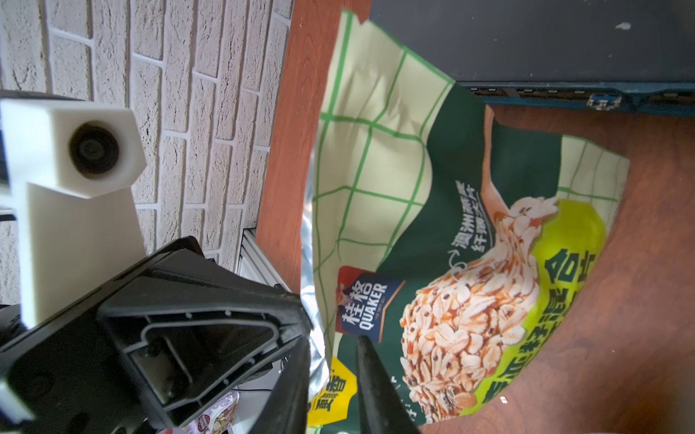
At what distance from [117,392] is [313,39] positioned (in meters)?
0.498

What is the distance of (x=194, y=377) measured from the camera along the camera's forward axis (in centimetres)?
11.4

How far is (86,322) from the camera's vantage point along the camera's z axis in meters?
0.095

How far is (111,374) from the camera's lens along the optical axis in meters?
0.104

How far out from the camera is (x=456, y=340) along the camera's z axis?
0.125 metres

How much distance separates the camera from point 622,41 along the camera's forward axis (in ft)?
0.446

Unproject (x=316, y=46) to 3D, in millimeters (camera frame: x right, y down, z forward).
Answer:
(-32, -275, 431)

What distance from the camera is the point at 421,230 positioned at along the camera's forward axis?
10.0cm

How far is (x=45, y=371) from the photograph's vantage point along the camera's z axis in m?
0.084

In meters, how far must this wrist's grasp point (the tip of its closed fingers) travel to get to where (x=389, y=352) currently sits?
0.040

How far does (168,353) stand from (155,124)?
49.5 cm

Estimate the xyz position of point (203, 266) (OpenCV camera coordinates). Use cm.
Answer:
(-6.2, 2.3, 11.5)

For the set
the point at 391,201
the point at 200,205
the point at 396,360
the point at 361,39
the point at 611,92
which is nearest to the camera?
the point at 361,39

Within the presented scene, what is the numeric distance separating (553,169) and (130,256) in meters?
0.206

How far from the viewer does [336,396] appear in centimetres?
11.9

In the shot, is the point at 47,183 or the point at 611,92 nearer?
the point at 47,183

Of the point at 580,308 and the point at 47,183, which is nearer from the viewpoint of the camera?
the point at 47,183

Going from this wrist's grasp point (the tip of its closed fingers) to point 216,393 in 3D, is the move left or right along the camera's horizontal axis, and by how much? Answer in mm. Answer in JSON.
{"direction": "left", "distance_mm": 56}

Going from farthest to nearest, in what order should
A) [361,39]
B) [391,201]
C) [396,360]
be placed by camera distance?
[396,360] → [391,201] → [361,39]

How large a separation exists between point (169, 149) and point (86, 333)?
49.7 cm

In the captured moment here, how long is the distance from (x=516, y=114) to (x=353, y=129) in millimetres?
205

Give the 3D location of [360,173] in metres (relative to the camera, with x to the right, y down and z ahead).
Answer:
(0.009, -0.013, 0.085)

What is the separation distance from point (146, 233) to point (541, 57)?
0.667 m

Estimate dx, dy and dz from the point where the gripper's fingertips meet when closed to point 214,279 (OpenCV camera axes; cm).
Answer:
(-5.3, -2.3, 1.2)

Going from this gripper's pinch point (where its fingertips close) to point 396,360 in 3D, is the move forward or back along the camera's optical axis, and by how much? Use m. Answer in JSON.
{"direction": "forward", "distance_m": 0.030}

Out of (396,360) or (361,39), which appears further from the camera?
(396,360)

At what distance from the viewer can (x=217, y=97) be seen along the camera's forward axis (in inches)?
20.38
